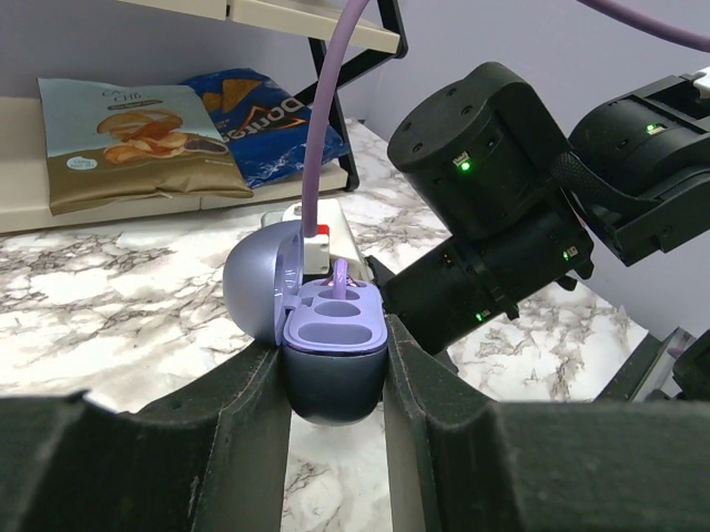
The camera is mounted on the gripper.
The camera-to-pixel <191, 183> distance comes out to 461 mm.
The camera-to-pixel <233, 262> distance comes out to 105 mm.
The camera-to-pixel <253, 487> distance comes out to 85 mm.
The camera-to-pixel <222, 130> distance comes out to 590 mm.
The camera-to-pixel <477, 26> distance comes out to 774 mm.
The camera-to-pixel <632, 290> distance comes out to 706 mm.
